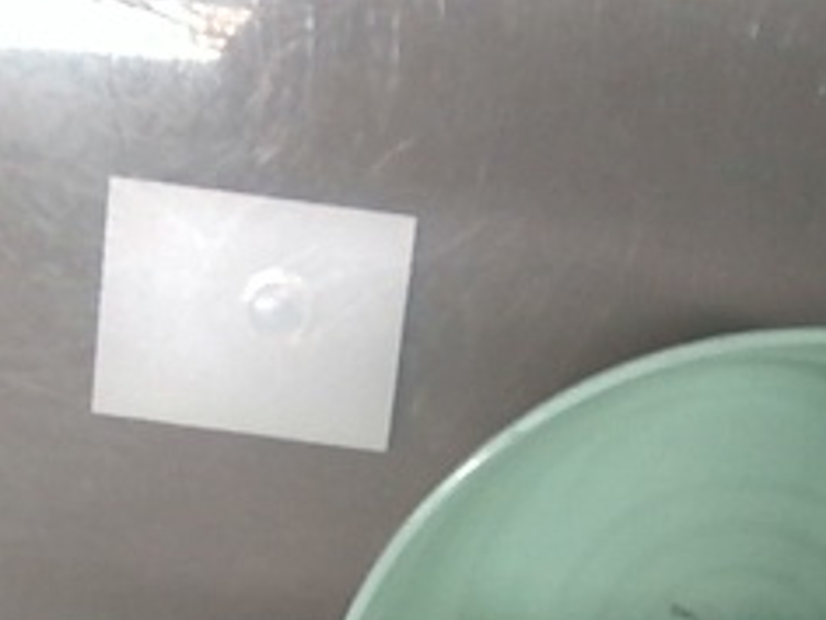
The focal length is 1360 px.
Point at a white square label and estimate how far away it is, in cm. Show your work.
Pixel: (250, 310)
Opposite edges: (103, 296), (401, 333)
Size in pixels = sqrt((401 - 103)**2 + (333 - 296)**2) = 300 px
Real size ~ 4.4 cm
Depth = focal length * real size / size in pixels = 1360 * 4.4 / 300 = 19.9 cm
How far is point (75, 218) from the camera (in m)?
0.198
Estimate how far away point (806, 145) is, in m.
0.192
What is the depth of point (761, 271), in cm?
19.7
